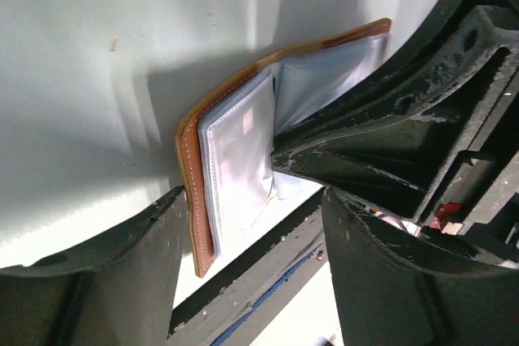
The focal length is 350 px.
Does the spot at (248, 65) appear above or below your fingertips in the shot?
above
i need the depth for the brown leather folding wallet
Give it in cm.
14.1 cm
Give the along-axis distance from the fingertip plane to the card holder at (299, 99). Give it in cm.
5.9 cm
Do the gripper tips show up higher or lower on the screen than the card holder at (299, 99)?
lower
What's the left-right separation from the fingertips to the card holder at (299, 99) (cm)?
2.3 cm right
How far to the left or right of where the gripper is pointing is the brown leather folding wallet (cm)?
2.7 cm left
